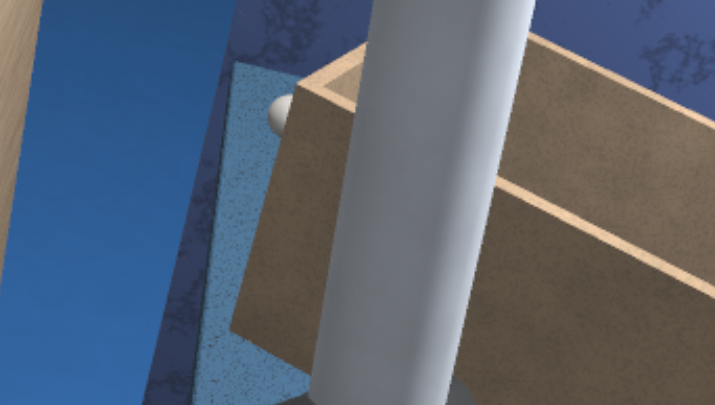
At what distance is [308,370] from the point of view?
3.224ft

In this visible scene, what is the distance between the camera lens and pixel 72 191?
257.2 centimetres

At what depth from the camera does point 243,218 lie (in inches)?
44.84

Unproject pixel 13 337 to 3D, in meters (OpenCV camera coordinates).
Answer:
(-0.561, 0.222, 2.186)

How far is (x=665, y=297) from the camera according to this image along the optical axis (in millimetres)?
819

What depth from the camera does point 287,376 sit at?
97.9 cm

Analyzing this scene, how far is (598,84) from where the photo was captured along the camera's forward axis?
1.052m

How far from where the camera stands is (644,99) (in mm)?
1038

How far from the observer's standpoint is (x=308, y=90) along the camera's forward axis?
2.911 feet

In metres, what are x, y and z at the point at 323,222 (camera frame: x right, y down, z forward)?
(-0.024, 0.014, 0.924)

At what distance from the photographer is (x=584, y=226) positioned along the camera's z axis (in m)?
0.834
